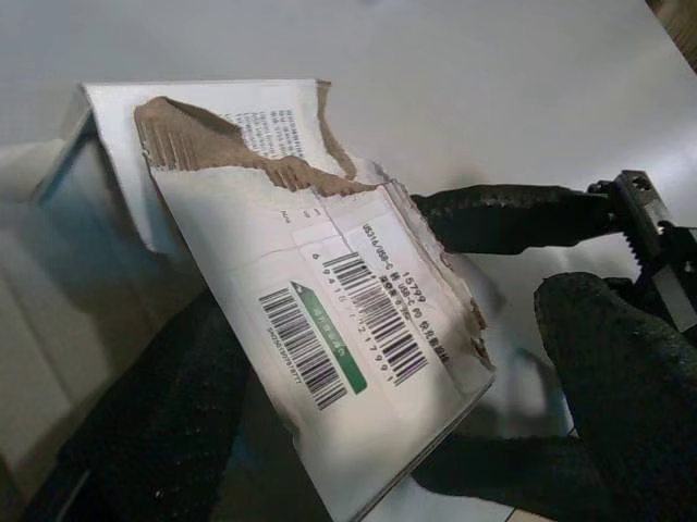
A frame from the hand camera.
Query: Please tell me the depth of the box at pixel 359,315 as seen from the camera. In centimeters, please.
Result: 9.4 centimetres
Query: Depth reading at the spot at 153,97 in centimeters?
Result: 9.6 centimetres
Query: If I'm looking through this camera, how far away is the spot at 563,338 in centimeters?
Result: 8.5 centimetres
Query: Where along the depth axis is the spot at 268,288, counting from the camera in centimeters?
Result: 8.9 centimetres
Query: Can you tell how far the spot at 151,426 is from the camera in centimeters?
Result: 6.0 centimetres
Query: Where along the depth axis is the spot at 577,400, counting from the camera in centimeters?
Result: 8.0 centimetres
